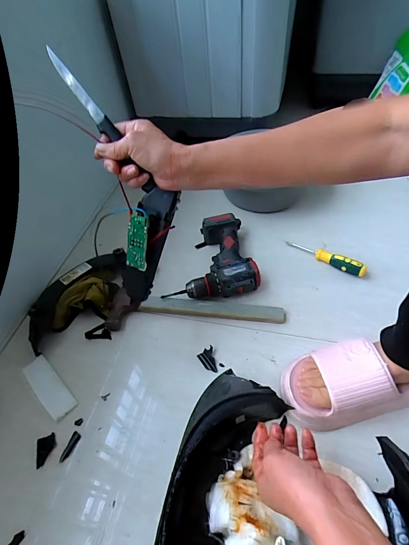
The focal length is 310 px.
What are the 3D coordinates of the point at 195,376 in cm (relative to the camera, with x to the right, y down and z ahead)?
(-1.5, 17.5, 52.0)

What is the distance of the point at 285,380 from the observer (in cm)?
46.8

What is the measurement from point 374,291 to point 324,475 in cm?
42.5

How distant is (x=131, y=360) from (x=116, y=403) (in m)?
0.073

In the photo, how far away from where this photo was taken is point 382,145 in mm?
302

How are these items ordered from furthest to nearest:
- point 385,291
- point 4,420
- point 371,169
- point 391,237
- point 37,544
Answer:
point 391,237, point 385,291, point 4,420, point 37,544, point 371,169

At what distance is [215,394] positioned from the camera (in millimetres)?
441

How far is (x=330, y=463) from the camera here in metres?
0.413

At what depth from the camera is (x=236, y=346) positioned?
0.551 metres

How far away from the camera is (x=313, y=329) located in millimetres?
562

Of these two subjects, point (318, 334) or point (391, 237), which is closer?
point (318, 334)

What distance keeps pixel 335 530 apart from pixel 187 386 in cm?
30.5

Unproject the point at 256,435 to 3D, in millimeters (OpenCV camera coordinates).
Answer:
(63, 194, 368)

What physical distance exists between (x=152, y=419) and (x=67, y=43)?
845 mm

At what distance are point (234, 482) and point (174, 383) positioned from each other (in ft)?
0.563

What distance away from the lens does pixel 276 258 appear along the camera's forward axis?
2.243 ft

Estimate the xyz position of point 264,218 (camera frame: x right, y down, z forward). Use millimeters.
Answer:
(150, -137, 773)

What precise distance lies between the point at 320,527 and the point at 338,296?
43.1 cm

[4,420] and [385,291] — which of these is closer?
[4,420]

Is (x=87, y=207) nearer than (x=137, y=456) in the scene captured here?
No

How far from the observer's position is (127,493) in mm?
420

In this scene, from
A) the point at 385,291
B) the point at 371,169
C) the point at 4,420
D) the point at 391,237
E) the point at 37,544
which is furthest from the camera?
the point at 391,237

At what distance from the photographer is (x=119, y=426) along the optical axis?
47.8cm
